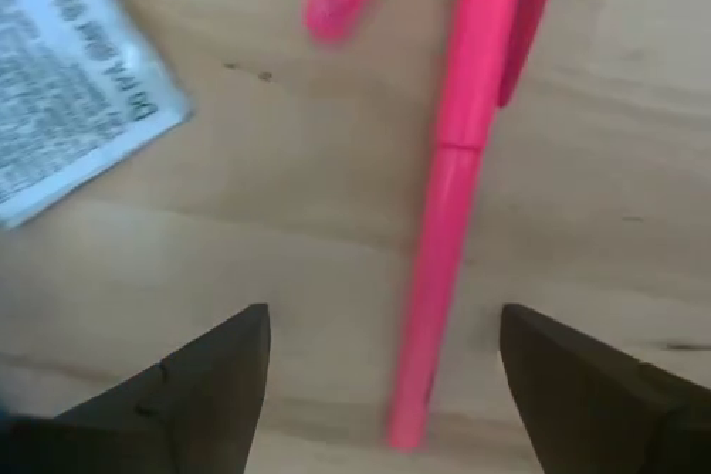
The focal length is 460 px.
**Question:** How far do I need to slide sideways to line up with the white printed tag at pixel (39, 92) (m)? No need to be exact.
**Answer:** It's 0.08 m to the left.

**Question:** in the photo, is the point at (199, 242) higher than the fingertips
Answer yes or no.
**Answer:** Yes.

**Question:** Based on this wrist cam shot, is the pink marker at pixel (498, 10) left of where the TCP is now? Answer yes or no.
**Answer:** no

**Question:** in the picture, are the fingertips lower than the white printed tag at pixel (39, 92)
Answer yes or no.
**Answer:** Yes.

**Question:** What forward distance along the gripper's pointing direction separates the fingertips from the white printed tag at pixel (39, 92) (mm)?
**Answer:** Around 15 mm to go.

